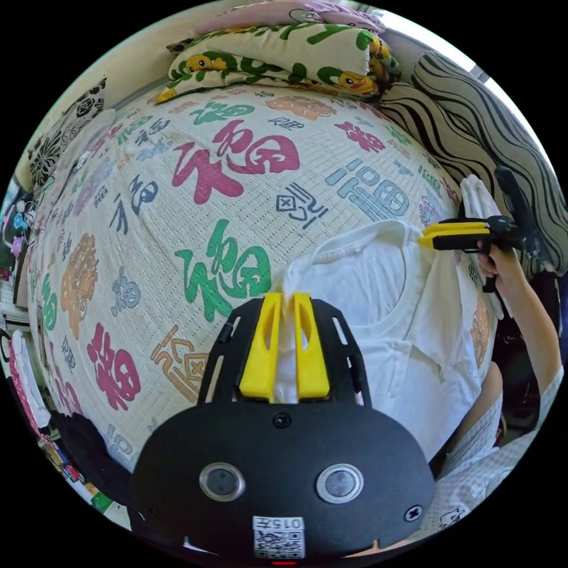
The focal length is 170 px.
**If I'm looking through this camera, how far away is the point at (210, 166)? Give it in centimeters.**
Somewhere near 19.2 cm.

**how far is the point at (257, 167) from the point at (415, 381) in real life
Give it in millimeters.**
They're about 391 mm apart.

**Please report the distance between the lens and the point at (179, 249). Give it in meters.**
It's 0.168 m away.

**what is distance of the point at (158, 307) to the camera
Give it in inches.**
Depth: 6.2 in.

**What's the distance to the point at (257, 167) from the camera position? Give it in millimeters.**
Estimated at 199 mm.

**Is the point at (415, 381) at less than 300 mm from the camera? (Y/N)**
Y

